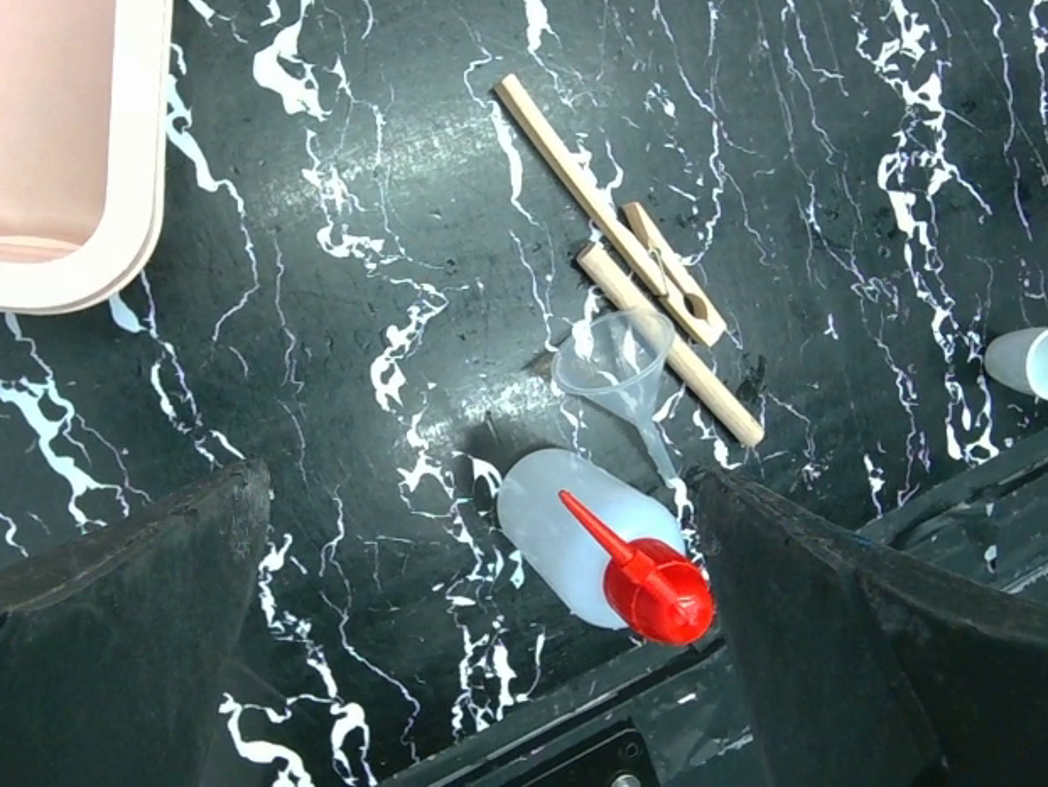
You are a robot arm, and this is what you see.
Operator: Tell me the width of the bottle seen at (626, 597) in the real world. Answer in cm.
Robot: 6 cm
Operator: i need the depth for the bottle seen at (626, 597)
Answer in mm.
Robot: 271 mm
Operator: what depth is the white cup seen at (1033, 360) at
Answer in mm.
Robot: 437 mm
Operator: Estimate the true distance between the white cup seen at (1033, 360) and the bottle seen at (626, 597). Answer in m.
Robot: 0.34 m
